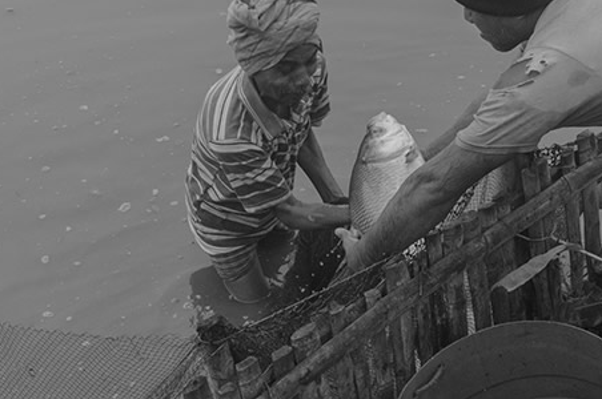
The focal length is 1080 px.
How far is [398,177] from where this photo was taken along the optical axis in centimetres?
480

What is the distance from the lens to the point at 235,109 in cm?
483

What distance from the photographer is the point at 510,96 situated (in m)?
3.12

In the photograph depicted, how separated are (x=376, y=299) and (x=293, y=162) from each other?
1.74 m

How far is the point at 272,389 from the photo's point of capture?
343 cm

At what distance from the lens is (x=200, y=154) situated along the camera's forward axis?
5.26m

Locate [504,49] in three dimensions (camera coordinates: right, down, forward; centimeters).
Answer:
(68, -50, 360)

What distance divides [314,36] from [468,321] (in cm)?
146

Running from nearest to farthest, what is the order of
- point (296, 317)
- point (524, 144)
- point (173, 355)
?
point (524, 144)
point (296, 317)
point (173, 355)

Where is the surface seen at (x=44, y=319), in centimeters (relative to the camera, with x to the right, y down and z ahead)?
(-153, 72, 642)

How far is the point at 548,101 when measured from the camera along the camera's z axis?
3.10 metres

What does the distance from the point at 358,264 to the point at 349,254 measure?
0.13m

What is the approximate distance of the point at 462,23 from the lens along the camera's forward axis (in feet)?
29.6

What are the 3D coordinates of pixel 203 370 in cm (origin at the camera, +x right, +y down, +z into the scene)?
(-31, 55, 346)

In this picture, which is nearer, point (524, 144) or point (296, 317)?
point (524, 144)

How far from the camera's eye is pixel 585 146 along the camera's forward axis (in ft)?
14.8

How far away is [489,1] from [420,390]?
4.47 feet

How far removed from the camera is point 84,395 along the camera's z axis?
487 cm

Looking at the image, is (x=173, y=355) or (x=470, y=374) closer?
(x=470, y=374)

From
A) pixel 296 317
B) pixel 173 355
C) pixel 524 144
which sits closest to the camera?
pixel 524 144

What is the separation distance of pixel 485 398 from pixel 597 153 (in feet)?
4.03

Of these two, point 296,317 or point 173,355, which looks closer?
point 296,317

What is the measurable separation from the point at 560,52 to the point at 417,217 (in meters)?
0.71
